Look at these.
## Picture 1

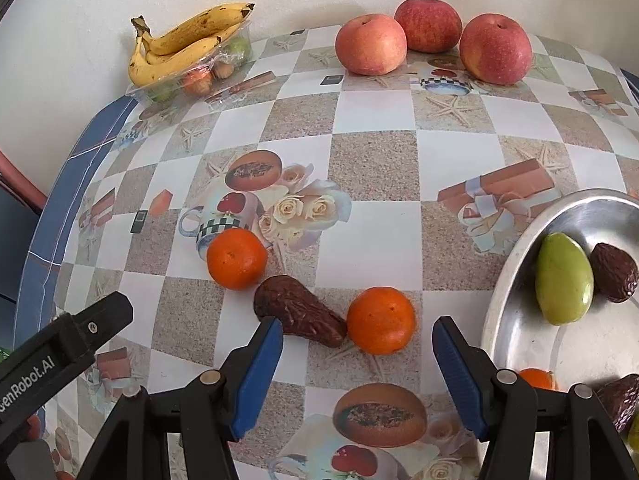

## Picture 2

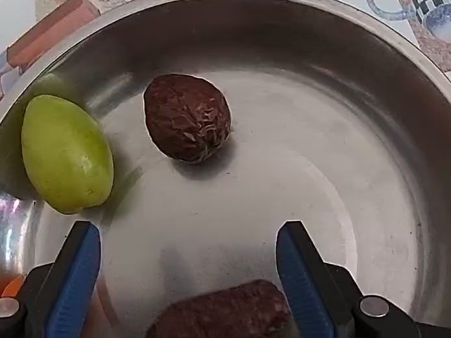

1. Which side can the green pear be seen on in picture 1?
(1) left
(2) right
(2)
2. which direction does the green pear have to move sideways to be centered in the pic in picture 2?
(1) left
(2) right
(2)
